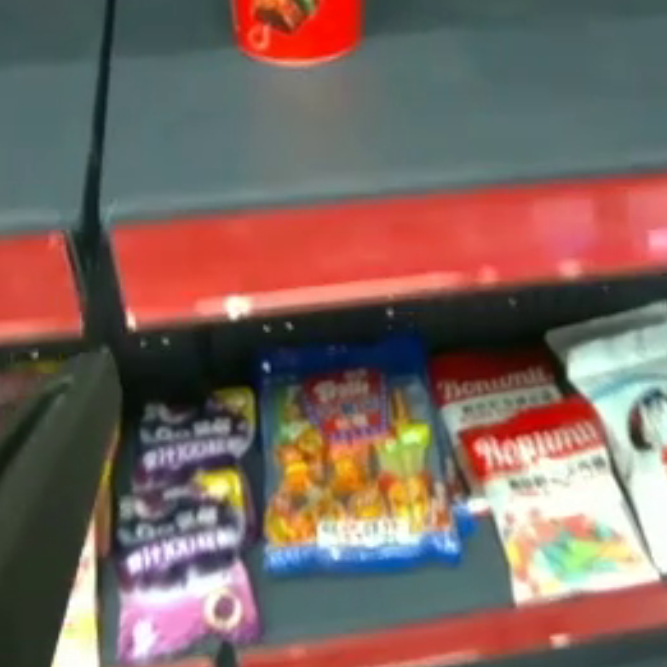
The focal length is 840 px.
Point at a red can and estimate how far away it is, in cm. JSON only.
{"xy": [310, 29], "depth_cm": 41.5}
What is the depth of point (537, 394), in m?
0.793
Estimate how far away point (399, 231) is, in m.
0.355
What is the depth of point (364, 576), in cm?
69.9
